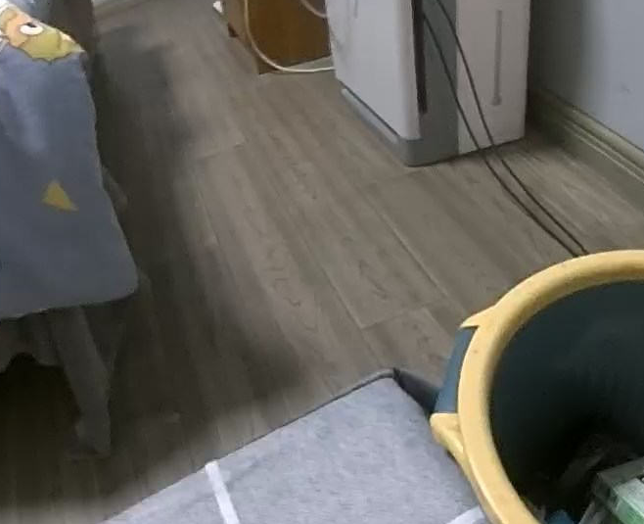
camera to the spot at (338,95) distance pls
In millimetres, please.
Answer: 1307 mm.
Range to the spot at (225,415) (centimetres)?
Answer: 66.7 cm.
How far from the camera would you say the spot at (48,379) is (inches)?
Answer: 30.5 in.
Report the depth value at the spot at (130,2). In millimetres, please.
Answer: 2765 mm.
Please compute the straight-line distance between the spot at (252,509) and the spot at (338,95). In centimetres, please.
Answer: 111.7 cm.
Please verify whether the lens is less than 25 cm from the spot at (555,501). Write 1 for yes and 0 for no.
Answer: 0
